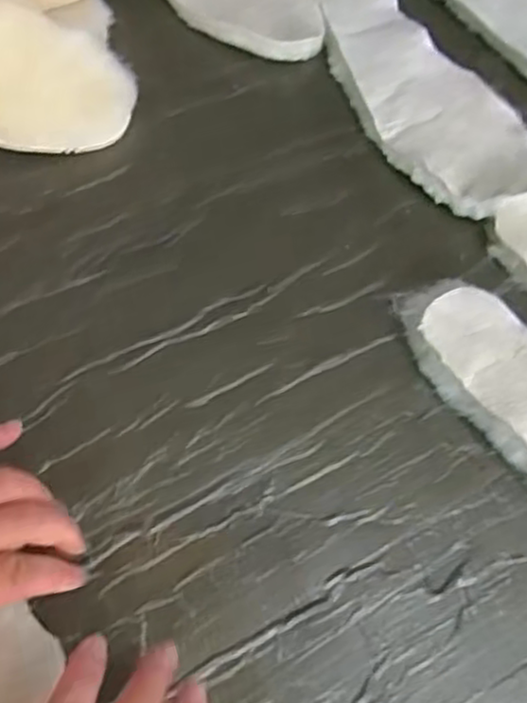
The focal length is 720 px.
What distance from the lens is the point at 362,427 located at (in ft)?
1.485

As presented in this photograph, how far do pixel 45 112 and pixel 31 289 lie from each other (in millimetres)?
119

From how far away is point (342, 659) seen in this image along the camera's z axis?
0.400m

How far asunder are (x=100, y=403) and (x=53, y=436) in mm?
34

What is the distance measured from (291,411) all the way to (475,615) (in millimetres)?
152

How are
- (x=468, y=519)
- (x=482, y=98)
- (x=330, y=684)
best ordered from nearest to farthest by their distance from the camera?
(x=330, y=684), (x=468, y=519), (x=482, y=98)

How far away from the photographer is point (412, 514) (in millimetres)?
436

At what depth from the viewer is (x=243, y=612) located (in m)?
0.402

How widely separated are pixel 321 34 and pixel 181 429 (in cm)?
31.9

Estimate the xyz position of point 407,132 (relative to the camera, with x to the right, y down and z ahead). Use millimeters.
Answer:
(102, -157, 521)

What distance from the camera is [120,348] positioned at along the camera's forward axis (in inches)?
17.72

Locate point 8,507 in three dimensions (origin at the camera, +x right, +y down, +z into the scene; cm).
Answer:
(-12.3, 7.5, 34.3)

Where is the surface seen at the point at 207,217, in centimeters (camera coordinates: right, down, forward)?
(-3.9, -9.3, 49.4)

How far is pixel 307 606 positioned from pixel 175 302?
20.0 cm

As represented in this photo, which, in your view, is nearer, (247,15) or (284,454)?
(284,454)

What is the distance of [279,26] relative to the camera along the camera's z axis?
544 mm

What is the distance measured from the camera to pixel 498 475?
17.80 inches

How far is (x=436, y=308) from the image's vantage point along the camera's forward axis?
18.49 inches

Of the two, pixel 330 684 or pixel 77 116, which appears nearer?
pixel 330 684

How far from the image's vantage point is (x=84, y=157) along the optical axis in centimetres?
50.2

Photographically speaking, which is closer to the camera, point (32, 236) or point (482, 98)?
point (32, 236)

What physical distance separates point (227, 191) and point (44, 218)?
12.8cm

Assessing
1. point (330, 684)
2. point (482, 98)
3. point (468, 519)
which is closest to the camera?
point (330, 684)
